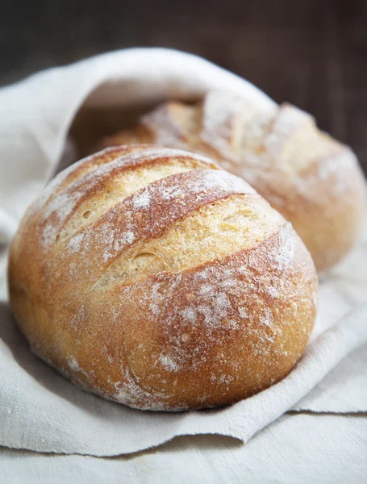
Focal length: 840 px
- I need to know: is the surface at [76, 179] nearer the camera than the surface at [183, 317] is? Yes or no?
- No.
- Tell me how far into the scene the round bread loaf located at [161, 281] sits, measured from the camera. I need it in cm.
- Roughly 47.5 centimetres.
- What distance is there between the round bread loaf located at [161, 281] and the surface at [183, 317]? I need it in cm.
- Roughly 2.5 centimetres.
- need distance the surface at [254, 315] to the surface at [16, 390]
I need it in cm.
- Roughly 14.3 centimetres.
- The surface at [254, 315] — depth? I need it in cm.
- Roughly 47.7 centimetres.
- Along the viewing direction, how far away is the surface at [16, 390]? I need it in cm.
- Roughly 48.1 centimetres.
